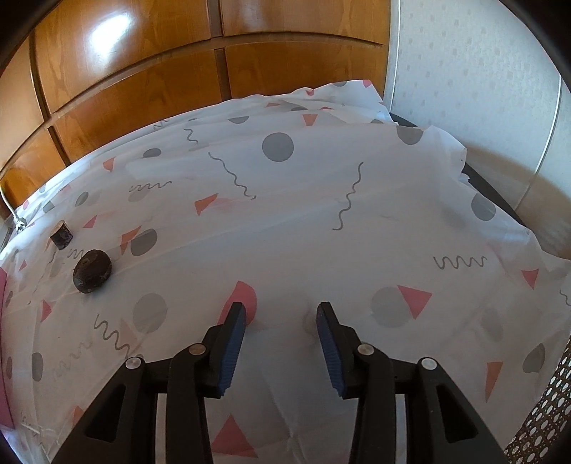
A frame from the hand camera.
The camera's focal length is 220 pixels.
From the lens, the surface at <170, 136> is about 25 cm away.
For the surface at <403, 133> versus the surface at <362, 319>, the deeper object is the surface at <403, 133>.
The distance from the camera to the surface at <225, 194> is 20 cm.
